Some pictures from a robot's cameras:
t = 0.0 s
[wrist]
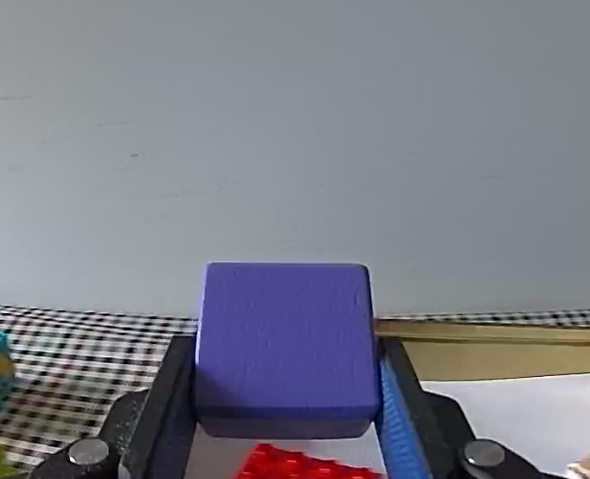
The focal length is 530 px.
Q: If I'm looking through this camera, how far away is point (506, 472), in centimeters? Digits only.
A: 7.1
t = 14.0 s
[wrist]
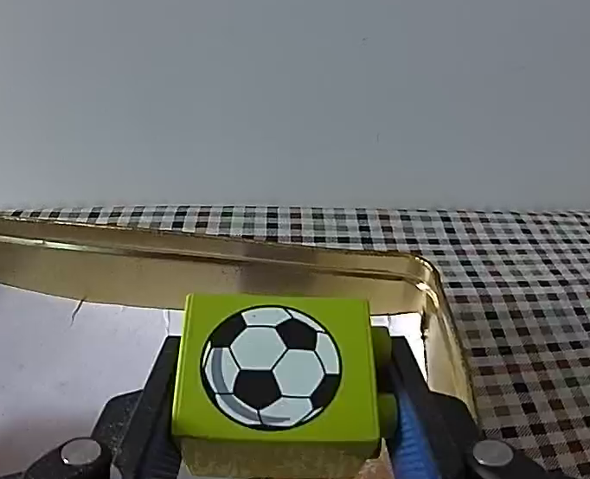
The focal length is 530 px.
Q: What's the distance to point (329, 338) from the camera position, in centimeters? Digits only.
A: 10.1
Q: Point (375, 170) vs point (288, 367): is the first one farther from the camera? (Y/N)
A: Y
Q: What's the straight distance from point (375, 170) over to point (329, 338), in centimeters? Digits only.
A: 24.2
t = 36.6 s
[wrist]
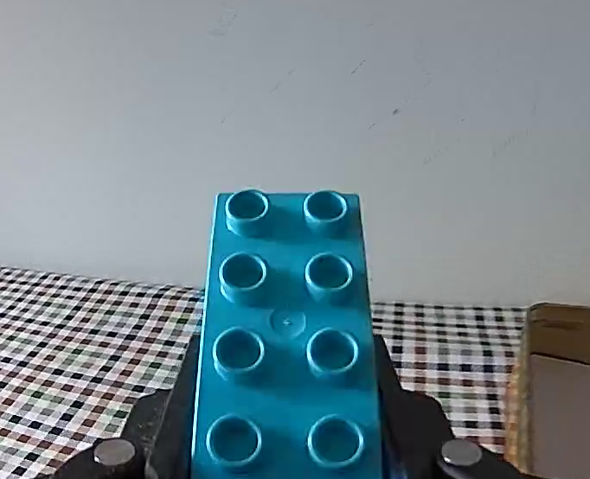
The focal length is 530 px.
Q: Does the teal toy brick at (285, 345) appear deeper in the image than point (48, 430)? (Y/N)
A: N
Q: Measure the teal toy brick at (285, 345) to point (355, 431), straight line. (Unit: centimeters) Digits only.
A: 2.2
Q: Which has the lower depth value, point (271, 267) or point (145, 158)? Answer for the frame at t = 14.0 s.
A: point (271, 267)
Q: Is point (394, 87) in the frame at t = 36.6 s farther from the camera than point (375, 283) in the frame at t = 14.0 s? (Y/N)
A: Y
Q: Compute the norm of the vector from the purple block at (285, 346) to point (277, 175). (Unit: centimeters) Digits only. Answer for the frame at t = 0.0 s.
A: 29.3
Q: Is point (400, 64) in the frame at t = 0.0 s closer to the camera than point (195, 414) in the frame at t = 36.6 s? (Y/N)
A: N
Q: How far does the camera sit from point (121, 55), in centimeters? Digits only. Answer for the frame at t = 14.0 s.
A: 28.0
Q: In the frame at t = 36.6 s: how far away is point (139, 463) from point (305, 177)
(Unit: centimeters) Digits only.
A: 36.0
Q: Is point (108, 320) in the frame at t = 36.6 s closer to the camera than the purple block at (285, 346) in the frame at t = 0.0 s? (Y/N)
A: N
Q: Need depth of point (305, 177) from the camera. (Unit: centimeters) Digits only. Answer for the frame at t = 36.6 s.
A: 42.6
